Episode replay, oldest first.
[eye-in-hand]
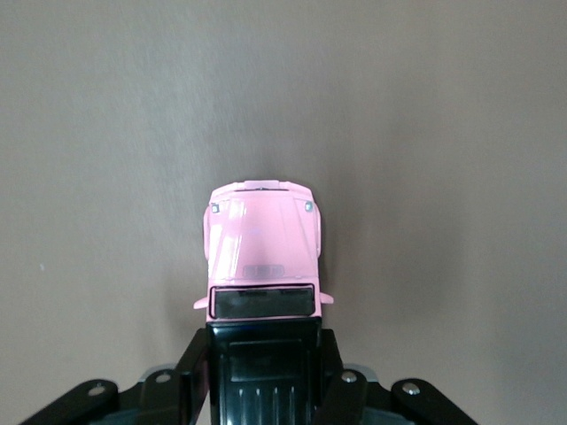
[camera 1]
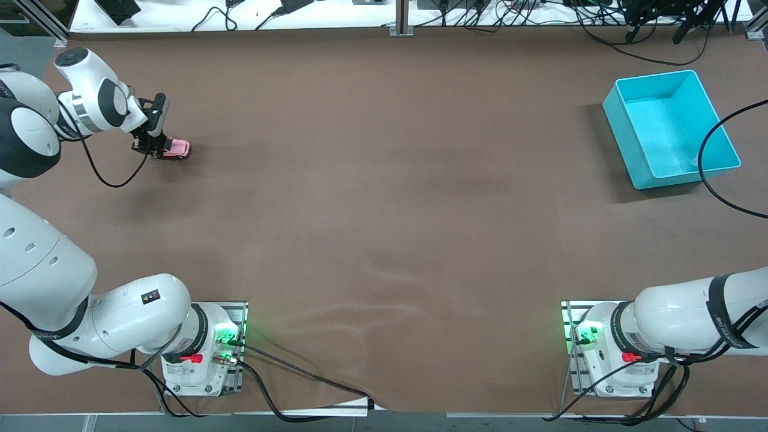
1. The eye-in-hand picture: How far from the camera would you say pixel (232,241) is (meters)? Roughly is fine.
0.14
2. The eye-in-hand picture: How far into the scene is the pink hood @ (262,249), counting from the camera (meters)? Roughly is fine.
0.14
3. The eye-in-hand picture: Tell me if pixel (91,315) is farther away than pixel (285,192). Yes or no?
Yes
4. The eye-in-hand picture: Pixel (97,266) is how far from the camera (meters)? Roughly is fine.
0.17
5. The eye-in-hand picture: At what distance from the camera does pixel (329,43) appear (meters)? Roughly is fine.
0.16
